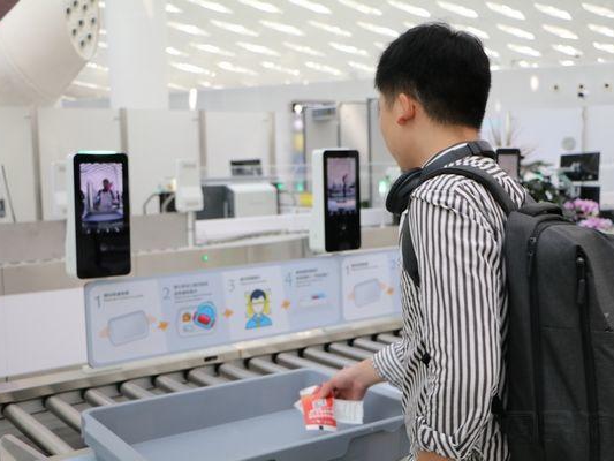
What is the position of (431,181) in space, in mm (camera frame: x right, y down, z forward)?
(198, -78, 1187)

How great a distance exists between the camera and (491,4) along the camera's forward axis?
15.6m

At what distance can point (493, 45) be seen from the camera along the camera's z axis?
20582mm

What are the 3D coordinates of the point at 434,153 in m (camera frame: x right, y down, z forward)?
(0.22, -0.13, 1.29)

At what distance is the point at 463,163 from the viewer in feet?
4.06

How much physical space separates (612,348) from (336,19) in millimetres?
19418

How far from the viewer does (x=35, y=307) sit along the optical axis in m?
4.27

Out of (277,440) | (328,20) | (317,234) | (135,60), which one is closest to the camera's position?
(277,440)

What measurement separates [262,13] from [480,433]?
19.1m

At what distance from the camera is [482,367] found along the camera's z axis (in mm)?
1106

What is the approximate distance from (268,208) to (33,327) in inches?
164

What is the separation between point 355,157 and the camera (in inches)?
118

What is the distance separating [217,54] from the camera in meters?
26.9

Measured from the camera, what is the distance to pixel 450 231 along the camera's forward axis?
113 cm

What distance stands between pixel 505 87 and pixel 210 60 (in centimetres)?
1768

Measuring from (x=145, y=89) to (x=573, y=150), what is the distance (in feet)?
20.5

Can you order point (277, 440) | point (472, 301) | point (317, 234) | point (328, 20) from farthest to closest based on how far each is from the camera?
1. point (328, 20)
2. point (317, 234)
3. point (277, 440)
4. point (472, 301)

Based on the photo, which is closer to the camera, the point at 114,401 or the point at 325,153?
the point at 114,401

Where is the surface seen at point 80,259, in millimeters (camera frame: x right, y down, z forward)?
(-718, 93, 2373)

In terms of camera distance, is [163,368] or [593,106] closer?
[163,368]

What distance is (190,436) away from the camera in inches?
81.6

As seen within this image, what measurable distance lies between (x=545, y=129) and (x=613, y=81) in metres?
1.24

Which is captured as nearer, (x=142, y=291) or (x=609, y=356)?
(x=609, y=356)
